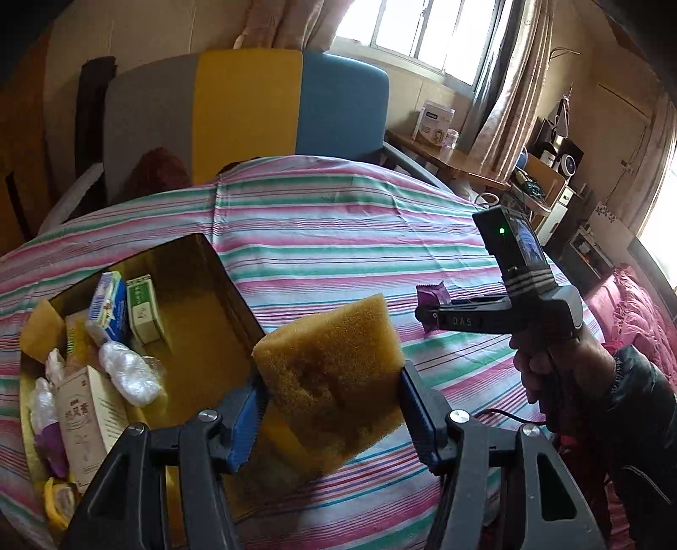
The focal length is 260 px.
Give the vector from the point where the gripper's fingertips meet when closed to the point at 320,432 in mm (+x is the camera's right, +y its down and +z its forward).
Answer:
(-5, 22, -33)

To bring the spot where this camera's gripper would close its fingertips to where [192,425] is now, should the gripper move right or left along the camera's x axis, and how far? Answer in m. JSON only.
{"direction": "left", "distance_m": 0.044}

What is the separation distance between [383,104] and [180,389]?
3.699 ft

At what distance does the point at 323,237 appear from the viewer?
398mm

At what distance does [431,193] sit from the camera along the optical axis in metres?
0.590

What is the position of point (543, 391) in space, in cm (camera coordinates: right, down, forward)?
(18.8, 8.6, 16.3)

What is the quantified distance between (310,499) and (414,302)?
26.9cm

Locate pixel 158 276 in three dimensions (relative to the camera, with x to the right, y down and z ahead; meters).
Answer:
(-0.211, -0.022, 0.264)

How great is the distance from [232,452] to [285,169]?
0.515m

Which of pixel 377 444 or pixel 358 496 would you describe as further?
pixel 377 444

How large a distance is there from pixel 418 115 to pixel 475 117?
0.455 metres

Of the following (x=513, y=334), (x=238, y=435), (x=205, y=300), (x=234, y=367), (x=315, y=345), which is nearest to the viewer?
(x=238, y=435)

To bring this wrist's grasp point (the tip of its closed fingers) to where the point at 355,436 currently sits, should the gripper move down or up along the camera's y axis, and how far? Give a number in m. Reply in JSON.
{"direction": "down", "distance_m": 0.027}

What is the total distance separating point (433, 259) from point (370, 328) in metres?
0.369

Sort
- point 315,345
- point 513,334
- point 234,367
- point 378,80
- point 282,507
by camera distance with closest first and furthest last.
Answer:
point 315,345 < point 282,507 < point 513,334 < point 234,367 < point 378,80

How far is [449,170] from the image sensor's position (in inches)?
35.03

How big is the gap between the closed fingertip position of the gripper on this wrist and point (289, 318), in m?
0.156

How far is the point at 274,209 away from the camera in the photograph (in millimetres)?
425

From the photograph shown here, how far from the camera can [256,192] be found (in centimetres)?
43.4

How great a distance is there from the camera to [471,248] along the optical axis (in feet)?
1.604

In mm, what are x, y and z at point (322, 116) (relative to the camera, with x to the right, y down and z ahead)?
(-40, -660, 797)

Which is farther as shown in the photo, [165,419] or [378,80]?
[378,80]

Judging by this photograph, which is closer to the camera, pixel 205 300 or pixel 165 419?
pixel 165 419

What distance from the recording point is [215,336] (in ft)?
0.801

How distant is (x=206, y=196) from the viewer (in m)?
0.408

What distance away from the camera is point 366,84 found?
0.767 m

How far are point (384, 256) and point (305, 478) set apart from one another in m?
0.325
